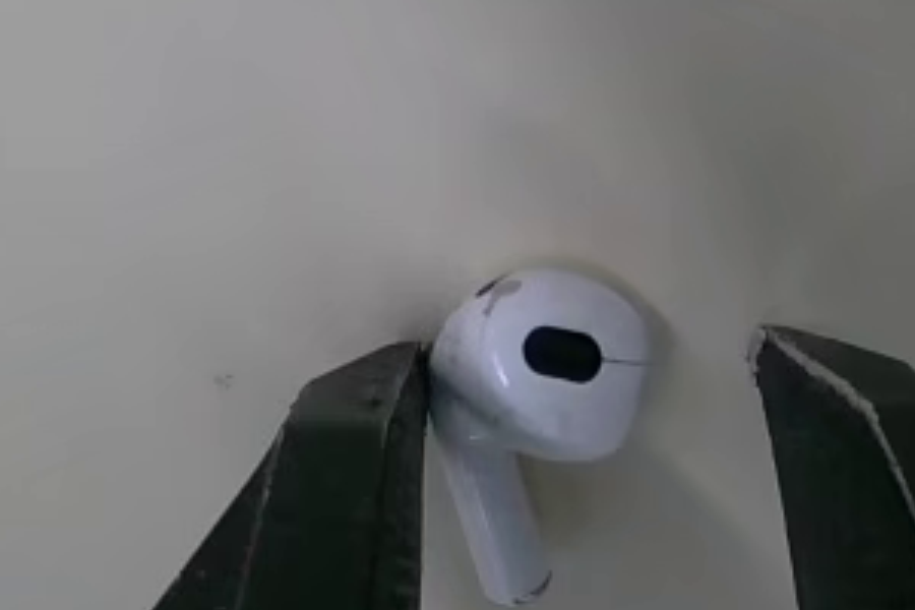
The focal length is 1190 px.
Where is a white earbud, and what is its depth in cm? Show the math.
Position in the image: (544, 382)
Edges: (460, 516), (593, 276)
Apparent size = √((593 - 460)² + (516 - 276)²) = 274 px
Physical size ≈ 2.5 cm
Depth = focal length × physical size / apparent size = 1190 × 2.5 / 274 = 10.9 cm
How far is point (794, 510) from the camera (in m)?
0.09
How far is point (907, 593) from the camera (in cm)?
6.8
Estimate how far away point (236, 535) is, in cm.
7.1
